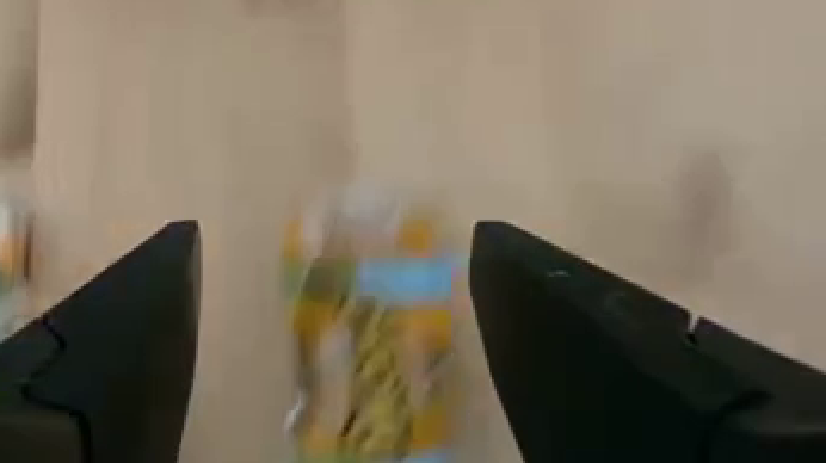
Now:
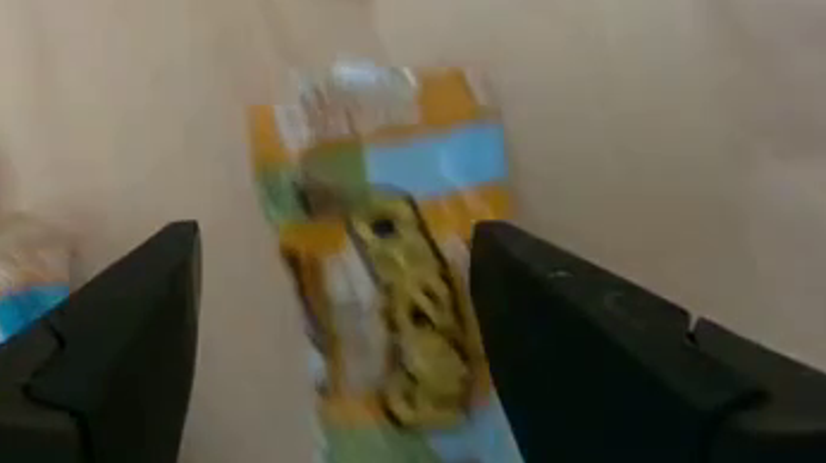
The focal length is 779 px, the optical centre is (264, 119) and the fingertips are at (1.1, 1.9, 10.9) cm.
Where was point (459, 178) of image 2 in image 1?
[419, 292]
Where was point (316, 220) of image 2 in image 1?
[319, 303]
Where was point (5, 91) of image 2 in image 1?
[73, 185]
